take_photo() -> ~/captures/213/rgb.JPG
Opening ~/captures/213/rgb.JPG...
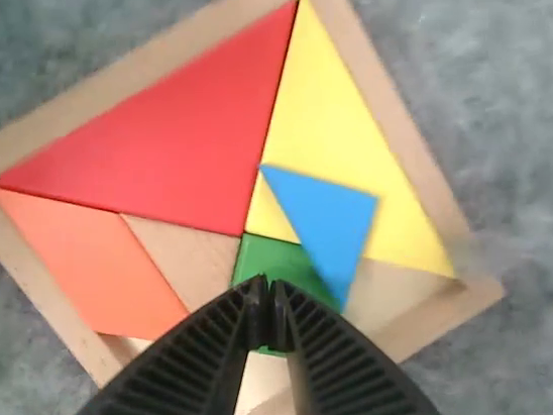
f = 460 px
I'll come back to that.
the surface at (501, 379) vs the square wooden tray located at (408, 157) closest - the square wooden tray located at (408, 157)
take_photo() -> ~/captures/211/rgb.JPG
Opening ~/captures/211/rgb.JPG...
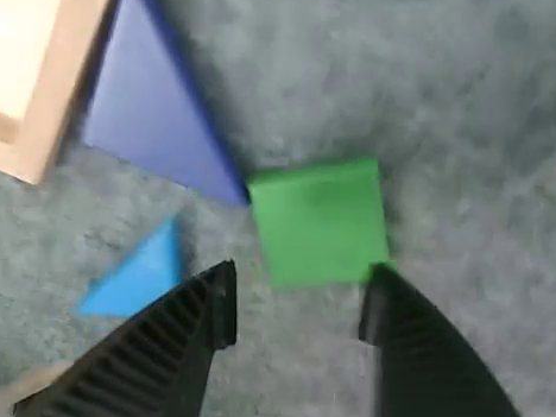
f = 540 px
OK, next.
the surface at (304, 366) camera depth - 189 millimeters
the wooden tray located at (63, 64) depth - 129 millimeters
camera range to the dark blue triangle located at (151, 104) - 133 millimeters
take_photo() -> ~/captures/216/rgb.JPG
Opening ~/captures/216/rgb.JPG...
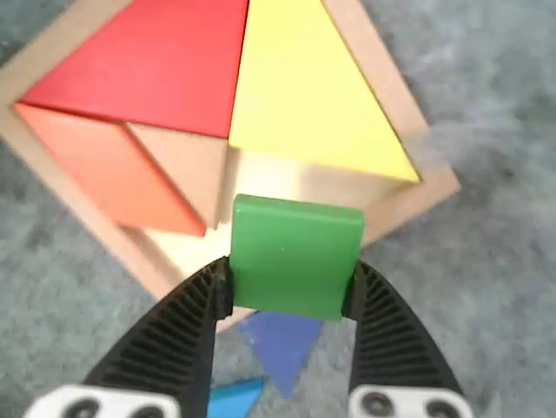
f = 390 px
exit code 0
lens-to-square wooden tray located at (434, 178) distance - 144 millimeters
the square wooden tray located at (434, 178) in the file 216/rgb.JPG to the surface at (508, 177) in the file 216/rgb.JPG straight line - 33 millimeters
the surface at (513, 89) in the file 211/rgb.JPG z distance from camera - 138 millimeters
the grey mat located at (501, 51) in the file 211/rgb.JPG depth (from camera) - 133 millimeters
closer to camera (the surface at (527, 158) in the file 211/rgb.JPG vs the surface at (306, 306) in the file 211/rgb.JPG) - the surface at (527, 158) in the file 211/rgb.JPG
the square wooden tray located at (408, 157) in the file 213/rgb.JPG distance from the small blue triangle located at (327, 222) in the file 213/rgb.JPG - 32 millimeters
